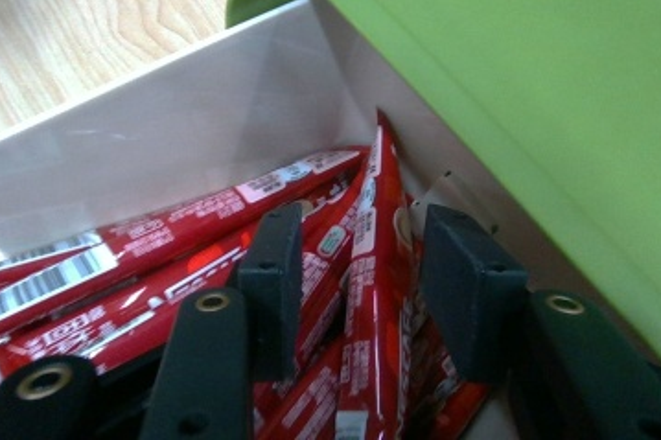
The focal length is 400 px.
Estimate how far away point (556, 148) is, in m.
0.086
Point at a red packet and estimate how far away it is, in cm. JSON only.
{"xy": [380, 310], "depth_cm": 10.9}
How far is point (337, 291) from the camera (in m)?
0.124
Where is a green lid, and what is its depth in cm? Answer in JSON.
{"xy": [566, 83], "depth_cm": 9.4}
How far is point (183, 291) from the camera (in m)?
0.122
